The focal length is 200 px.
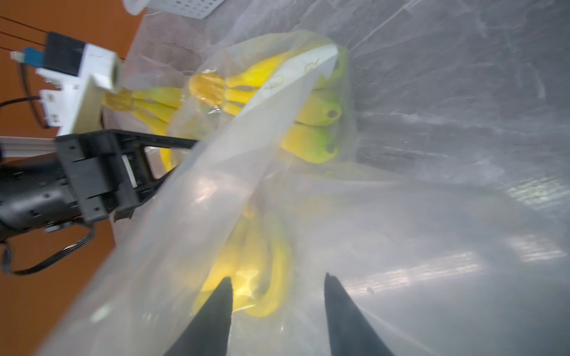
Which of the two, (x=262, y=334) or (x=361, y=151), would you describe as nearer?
(x=361, y=151)

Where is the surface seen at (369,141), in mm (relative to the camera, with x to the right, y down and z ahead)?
(99, -33, 217)

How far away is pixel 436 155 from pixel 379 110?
6.7 centimetres

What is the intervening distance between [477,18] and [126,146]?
0.320 m

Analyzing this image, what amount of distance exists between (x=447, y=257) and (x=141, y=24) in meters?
0.706

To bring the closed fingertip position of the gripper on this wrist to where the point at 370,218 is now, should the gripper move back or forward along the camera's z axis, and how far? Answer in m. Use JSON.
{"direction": "forward", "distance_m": 0.126}

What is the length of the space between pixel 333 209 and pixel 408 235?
7.9 cm

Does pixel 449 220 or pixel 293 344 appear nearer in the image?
pixel 449 220

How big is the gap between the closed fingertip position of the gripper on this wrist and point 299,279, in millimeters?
204

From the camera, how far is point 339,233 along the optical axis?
24.2cm

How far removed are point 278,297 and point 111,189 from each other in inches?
8.97

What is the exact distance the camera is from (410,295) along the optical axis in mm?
205

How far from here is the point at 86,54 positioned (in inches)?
7.01

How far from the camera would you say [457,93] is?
6.90 inches

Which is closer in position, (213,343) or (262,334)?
(213,343)

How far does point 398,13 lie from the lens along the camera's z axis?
7.66 inches

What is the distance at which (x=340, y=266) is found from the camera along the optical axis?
24.5 centimetres

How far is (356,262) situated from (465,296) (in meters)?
0.095

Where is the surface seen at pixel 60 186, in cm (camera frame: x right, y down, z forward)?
(-18.1, 1.0, 16.6)

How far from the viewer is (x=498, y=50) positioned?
0.525 feet

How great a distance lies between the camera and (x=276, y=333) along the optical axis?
0.308m

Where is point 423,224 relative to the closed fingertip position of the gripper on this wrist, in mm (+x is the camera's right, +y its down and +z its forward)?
(141, -4, 100)

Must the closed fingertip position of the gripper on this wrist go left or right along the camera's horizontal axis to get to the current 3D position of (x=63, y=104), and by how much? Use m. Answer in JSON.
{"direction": "left", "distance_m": 0.195}

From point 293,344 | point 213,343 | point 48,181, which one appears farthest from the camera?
point 293,344

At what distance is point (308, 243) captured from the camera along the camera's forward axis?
0.873 feet

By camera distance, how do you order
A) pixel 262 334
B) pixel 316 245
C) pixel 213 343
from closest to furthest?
pixel 213 343, pixel 316 245, pixel 262 334

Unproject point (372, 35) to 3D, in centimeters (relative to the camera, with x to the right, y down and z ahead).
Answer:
(9.8, -13.5, 20.8)
